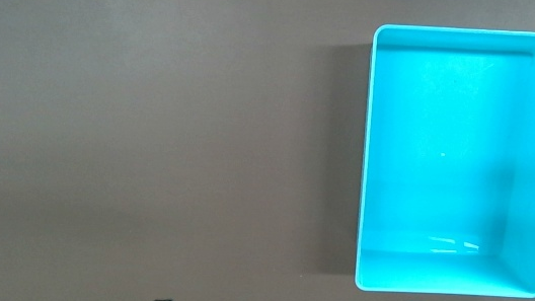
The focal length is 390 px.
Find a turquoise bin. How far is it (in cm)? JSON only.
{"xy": [472, 119], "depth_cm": 54.7}
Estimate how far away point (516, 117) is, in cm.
54.5
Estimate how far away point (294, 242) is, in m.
0.592
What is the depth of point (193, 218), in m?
0.586
